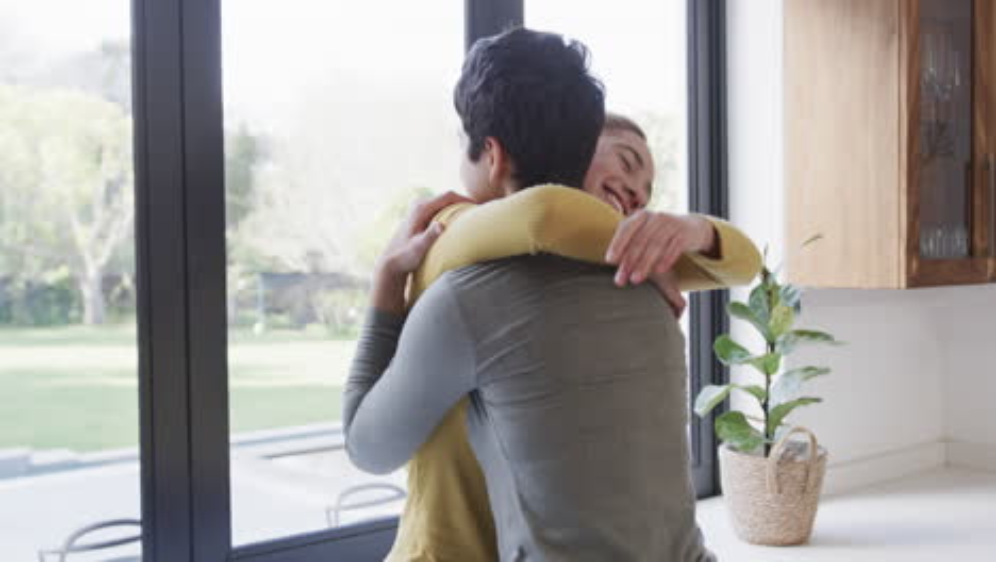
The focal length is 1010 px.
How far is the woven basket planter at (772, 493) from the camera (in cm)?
209.8
